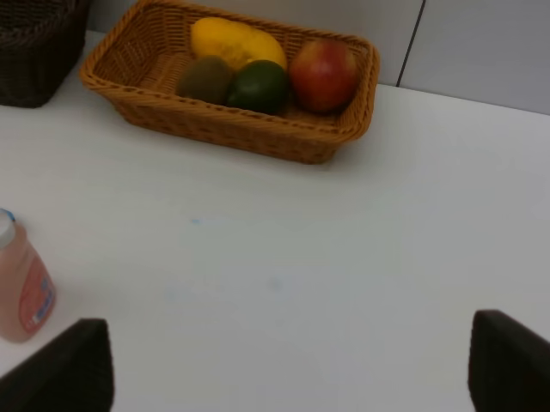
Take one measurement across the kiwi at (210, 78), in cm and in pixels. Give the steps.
Real size ≈ 5.1 cm
Edge pixels: (183, 73), (230, 83)
Size in the image = √((230 - 183)² + (83 - 73)²) = 48 px
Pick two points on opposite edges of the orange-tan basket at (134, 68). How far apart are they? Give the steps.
Real size ≈ 30.0 cm
Edge pixels: (94, 50), (372, 108)
Size in the image = √((372 - 94)² + (108 - 50)²) = 284 px
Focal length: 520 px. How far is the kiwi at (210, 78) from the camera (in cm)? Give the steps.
Depth = focal length · real size / size in the image = 520 · 5.1 / 48 = 55.2 cm
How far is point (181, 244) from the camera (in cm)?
47.4
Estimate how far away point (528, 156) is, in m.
0.609
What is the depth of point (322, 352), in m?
0.412
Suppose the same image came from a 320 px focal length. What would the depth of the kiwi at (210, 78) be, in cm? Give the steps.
Depth = focal length · real size / size in the image = 320 · 5.1 / 48 = 34.0 cm
